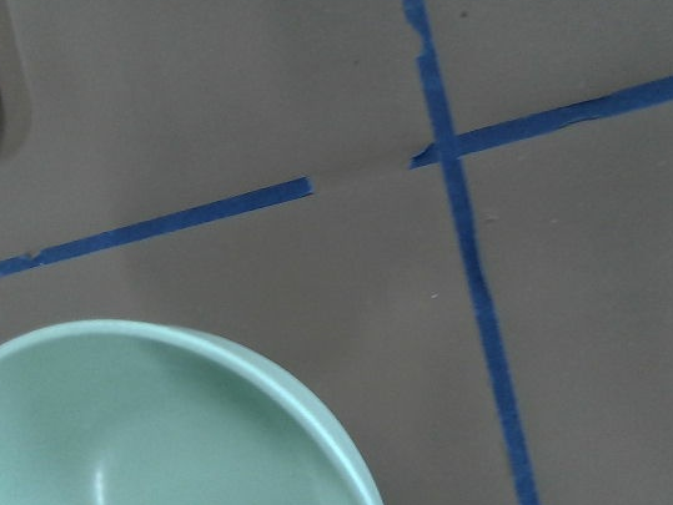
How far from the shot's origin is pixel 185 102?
317 mm

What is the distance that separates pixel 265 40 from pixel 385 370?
0.181m

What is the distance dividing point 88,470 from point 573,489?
0.213 meters

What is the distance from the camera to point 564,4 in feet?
0.824

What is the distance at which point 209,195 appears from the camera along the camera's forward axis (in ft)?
1.045

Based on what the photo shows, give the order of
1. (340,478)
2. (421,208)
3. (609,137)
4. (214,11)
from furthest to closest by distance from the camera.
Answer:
(214,11) → (421,208) → (609,137) → (340,478)

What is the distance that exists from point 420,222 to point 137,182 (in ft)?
0.541

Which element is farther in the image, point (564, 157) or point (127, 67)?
point (127, 67)

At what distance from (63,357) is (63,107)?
218 millimetres

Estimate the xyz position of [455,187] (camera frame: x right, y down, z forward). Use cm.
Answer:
(5.6, -3.1, 27.4)

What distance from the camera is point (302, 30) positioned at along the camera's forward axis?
0.291m

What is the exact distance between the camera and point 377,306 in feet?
0.960

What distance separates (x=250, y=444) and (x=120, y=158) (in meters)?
0.211

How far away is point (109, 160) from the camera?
338mm

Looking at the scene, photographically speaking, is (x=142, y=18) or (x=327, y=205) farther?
(x=142, y=18)

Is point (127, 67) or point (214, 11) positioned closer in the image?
point (214, 11)

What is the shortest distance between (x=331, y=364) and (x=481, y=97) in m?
0.153

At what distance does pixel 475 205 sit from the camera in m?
0.272

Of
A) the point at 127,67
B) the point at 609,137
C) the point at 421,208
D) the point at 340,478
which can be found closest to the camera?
the point at 340,478

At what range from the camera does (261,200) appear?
1.011 ft

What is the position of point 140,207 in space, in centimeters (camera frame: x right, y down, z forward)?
(-11.3, -2.6, 33.4)

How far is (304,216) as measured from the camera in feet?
0.987

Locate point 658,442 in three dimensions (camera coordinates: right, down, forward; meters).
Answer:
(0.144, 0.085, 0.256)
